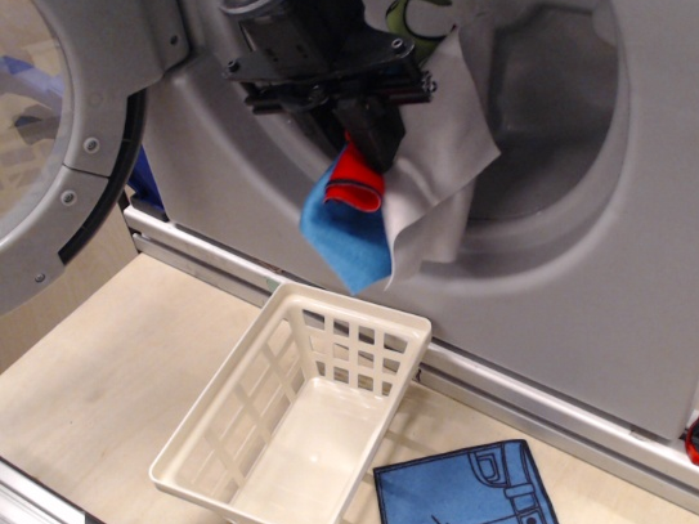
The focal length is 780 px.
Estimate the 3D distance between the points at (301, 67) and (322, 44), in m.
0.015
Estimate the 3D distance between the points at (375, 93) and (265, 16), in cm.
6.4
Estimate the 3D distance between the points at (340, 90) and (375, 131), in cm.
2.5
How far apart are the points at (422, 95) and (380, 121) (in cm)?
2.7
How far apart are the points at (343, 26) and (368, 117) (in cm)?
4.1
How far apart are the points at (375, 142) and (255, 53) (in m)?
0.071
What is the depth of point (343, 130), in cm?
39.1
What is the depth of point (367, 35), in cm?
34.4
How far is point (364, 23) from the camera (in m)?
0.349
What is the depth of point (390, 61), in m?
0.329
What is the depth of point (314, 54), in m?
0.330
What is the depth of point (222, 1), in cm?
31.8
